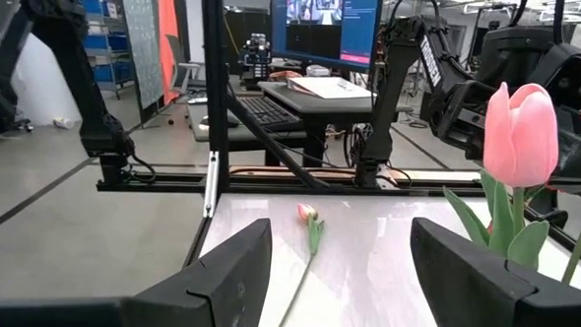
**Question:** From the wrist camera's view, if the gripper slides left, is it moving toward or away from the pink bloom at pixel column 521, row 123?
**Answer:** away from

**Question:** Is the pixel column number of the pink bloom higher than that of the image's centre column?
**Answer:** yes

